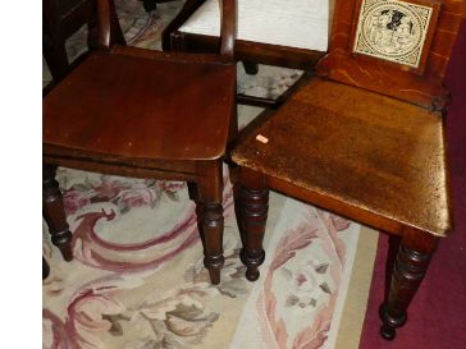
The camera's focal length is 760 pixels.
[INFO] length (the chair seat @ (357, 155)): 0.4m
